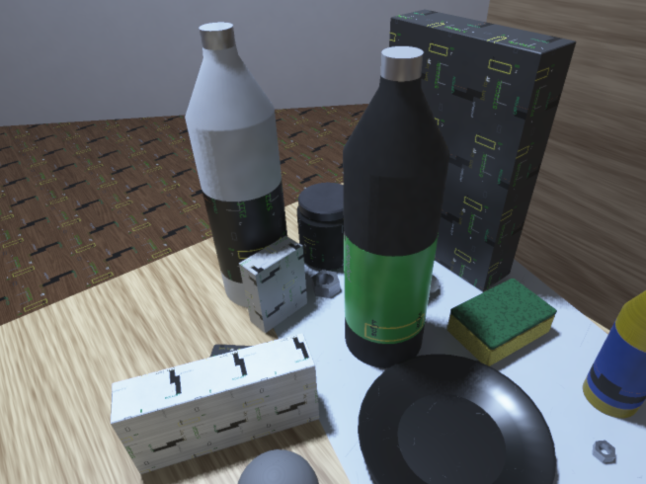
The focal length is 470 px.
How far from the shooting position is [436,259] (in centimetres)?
62.9

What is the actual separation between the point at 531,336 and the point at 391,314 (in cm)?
17.7

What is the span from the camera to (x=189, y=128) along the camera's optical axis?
454 mm

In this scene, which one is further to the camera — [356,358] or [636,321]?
[356,358]

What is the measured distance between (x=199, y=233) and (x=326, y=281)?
5.835ft

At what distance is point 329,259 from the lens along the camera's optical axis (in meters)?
0.607

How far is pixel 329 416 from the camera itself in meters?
0.453

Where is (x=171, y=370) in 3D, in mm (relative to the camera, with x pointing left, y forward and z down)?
(130, 400, 111)

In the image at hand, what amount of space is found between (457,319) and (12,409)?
1.550 feet

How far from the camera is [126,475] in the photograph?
41.5cm

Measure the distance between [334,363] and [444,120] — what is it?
297mm

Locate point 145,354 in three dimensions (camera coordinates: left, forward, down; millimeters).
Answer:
(199, 524, 126)

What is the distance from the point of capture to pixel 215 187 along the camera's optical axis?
1.558ft

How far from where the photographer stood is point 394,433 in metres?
0.431

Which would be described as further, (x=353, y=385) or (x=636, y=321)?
(x=353, y=385)

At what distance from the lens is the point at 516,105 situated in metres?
0.445
